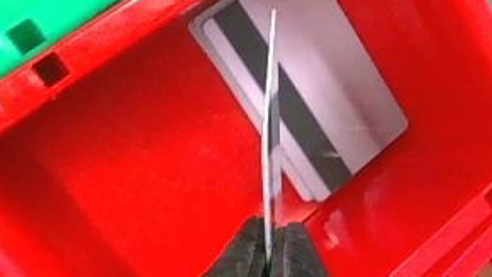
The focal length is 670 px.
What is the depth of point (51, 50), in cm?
16.2
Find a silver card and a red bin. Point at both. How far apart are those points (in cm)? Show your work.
Silver card: pixel (331, 87), depth ≈ 27.4 cm
Red bin: pixel (85, 225), depth ≈ 24.2 cm
Difference across the image ≈ 10.5 cm
Depth difference = 27.4 − 24.2 = 3.2 cm
Straight-line distance = √(difference across the image² + depth difference²) = √(10.5² + 3.2²) = 11.0 cm
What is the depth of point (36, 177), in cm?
23.4
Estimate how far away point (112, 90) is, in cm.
24.3
